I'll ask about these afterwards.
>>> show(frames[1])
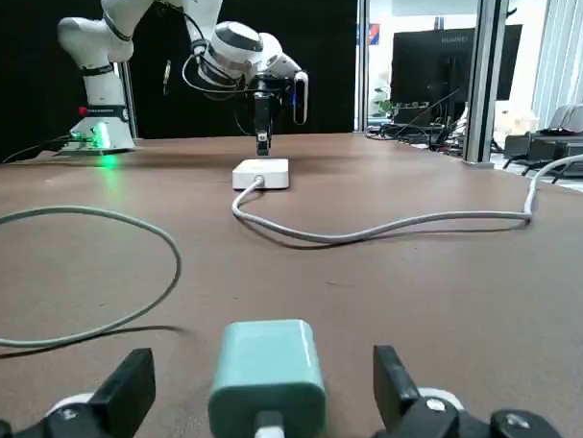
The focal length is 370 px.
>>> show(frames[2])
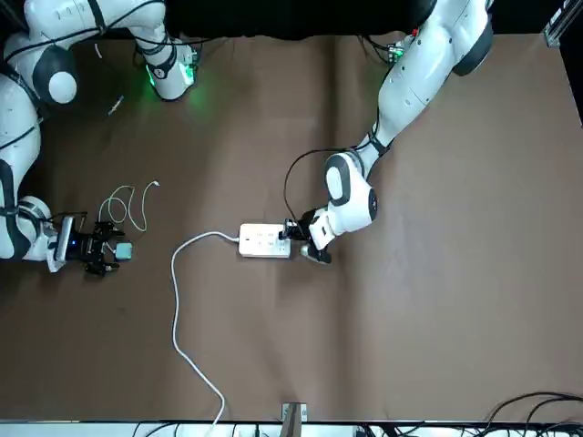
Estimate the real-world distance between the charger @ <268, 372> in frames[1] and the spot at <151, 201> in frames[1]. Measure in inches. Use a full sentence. Measured in 3D, the distance from the charger @ <268, 372> in frames[1] to the spot at <151, 201> in frames[1] is 17.1 in.
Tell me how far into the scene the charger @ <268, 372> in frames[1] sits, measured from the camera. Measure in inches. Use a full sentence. From the lens, the charger @ <268, 372> in frames[1] is about 5.4 in away.
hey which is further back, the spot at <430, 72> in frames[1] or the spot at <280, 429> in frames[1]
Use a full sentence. Comparing the spot at <280, 429> in frames[1] and the spot at <430, 72> in frames[1], the more distant object is the spot at <430, 72> in frames[1].
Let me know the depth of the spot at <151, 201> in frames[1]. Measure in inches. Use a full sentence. The camera depth at the spot at <151, 201> in frames[1] is 20.5 in.
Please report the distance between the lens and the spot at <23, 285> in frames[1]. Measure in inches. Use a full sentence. The estimated depth of the spot at <23, 285> in frames[1] from the camera is 10.5 in.
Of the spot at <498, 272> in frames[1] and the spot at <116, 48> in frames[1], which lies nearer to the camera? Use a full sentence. Between the spot at <498, 272> in frames[1] and the spot at <116, 48> in frames[1], the lens is nearest to the spot at <498, 272> in frames[1].
